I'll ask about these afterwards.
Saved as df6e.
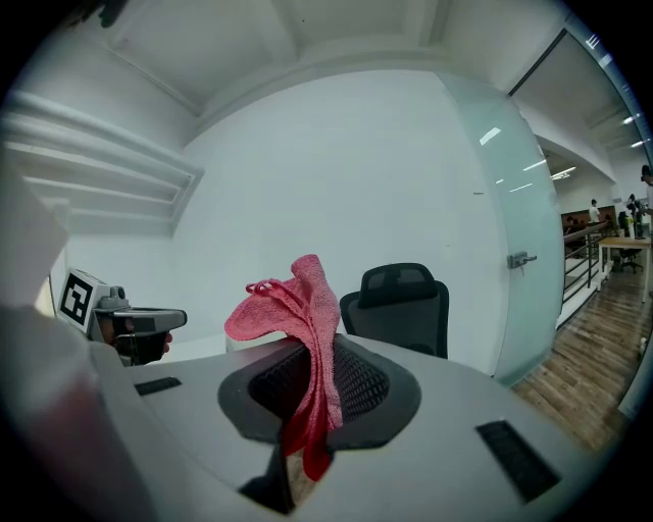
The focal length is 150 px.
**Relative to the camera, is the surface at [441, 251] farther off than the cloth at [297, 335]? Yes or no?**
Yes.

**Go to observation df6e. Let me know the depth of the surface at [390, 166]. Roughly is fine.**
Approximately 76cm.

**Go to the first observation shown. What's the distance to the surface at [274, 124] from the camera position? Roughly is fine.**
Approximately 89cm.

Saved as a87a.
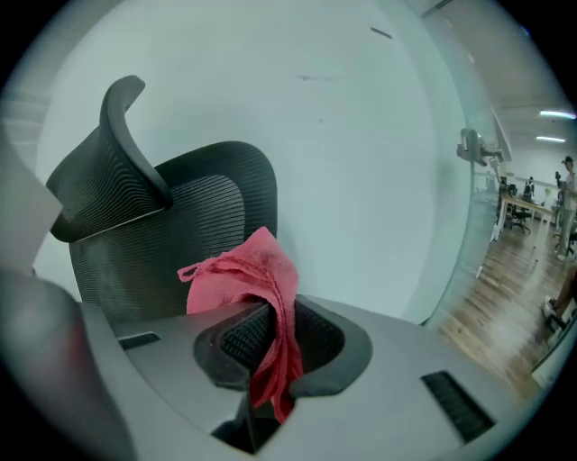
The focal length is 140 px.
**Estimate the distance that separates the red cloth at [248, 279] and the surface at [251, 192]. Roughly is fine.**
Approximately 8cm.

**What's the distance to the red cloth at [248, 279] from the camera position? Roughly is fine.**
Approximately 10cm.

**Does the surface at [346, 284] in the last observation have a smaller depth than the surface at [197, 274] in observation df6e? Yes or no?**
Yes.

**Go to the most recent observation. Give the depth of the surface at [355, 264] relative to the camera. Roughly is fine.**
Approximately 29cm.

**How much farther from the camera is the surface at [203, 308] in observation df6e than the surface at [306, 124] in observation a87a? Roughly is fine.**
84cm.

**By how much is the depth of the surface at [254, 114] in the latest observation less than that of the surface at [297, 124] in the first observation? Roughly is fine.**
66cm.

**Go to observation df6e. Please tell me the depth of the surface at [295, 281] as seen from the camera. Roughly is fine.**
Approximately 11cm.

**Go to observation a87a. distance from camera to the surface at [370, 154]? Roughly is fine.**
Approximately 23cm.

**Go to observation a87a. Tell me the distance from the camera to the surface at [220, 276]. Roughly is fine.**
Approximately 11cm.

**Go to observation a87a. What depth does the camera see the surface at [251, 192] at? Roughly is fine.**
Approximately 13cm.

